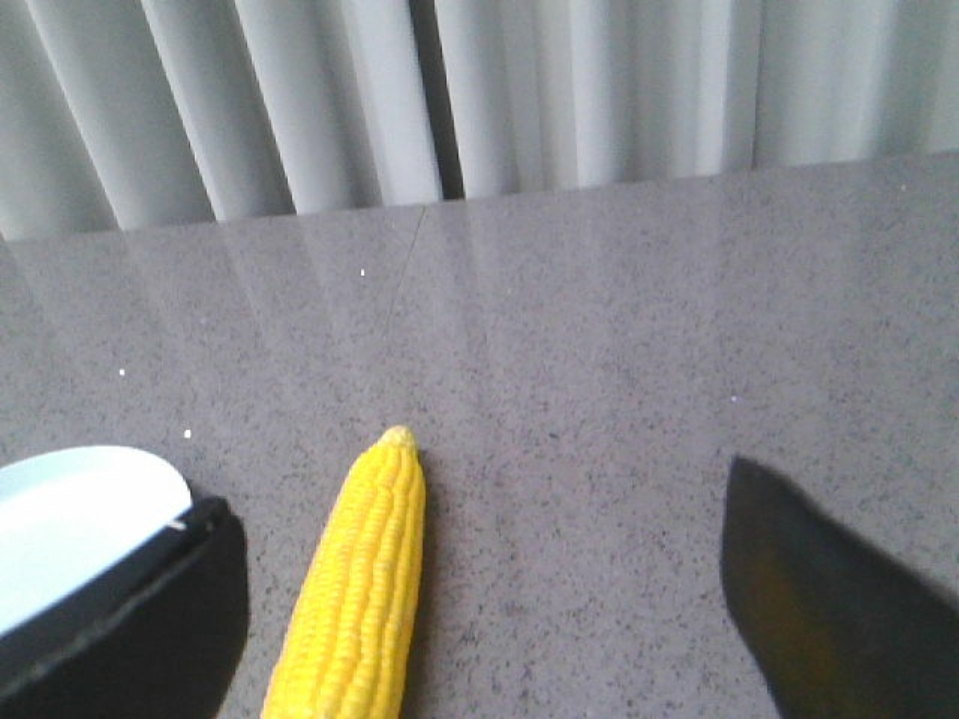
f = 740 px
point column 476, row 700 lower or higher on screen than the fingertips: Lower.
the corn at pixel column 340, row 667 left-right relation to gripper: Left.
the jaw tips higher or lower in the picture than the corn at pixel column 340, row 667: Higher.
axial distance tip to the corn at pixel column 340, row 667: 4.5in.
